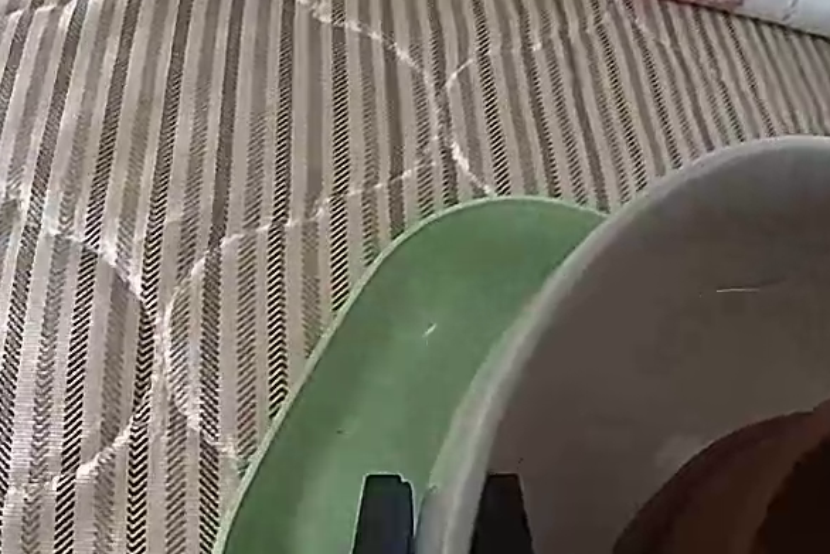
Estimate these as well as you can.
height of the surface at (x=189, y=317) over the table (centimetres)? around 0.0 cm
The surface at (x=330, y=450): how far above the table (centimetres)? around 3.4 cm
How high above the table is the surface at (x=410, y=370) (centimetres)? around 3.2 cm
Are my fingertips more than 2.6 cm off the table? yes
